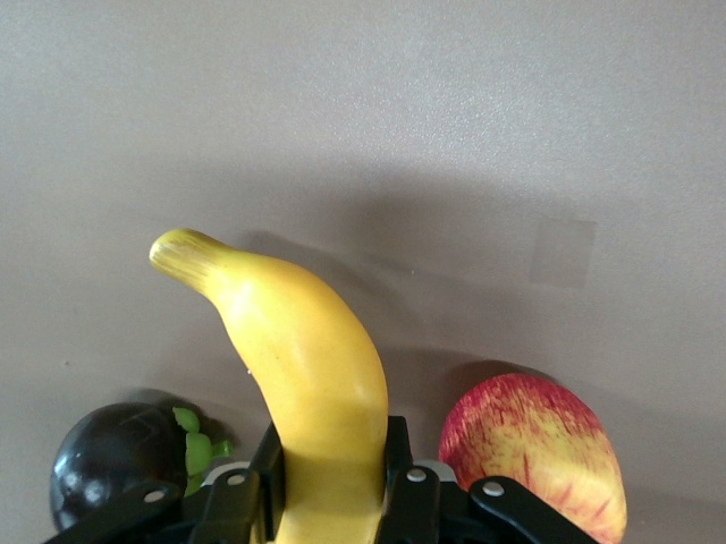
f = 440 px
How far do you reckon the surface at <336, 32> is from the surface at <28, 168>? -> I'd say 15.5 cm.
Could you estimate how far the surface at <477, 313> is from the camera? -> About 19.8 cm.
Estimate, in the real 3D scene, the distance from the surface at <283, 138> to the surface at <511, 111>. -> Best guess: 9.4 cm.
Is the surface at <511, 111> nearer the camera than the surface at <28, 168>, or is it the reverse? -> Pretty sure it's the surface at <511, 111>.
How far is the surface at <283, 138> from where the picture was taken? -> 18.7 cm or so.
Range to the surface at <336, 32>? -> 17.4 cm.
